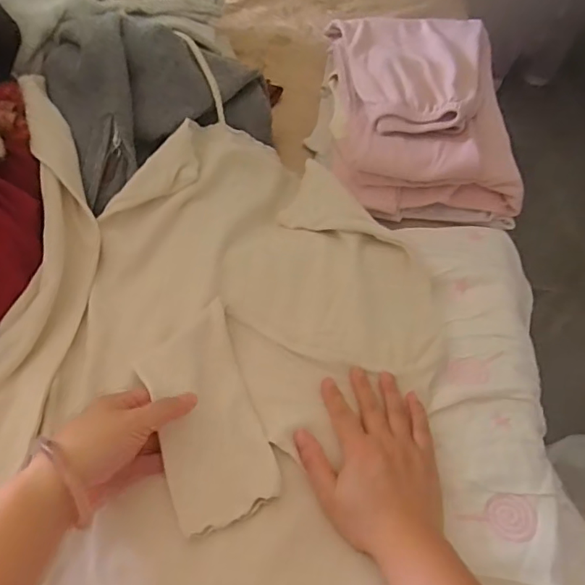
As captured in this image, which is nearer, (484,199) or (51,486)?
(51,486)

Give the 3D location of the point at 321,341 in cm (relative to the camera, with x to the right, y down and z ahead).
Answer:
(2.8, 4.7, 52.6)

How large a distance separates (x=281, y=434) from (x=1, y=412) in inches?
9.38

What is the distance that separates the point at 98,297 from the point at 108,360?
0.238 feet

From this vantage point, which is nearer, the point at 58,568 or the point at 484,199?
the point at 58,568

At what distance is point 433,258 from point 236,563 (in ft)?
1.15

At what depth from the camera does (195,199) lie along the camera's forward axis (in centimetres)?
58.8

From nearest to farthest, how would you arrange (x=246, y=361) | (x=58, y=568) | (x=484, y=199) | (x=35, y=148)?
(x=58, y=568)
(x=246, y=361)
(x=35, y=148)
(x=484, y=199)

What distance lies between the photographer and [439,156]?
24.08 inches

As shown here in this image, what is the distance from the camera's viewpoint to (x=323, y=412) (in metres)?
0.47

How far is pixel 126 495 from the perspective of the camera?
41.8 centimetres

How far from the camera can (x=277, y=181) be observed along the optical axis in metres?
0.65

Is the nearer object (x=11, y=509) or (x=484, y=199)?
(x=11, y=509)

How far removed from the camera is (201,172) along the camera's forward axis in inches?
23.56

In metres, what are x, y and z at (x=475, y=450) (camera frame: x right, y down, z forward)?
(0.154, 0.133, 0.459)

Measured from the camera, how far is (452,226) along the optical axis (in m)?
0.63

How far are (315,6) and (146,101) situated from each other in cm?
53.1

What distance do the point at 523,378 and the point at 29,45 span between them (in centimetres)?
63.2

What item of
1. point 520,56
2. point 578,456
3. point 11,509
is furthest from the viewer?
point 520,56

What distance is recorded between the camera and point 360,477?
1.381 feet

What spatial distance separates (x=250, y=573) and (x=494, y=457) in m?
0.22

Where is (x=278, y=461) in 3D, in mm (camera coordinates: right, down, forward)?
(-11, 137, 442)

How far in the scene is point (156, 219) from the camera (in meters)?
0.58
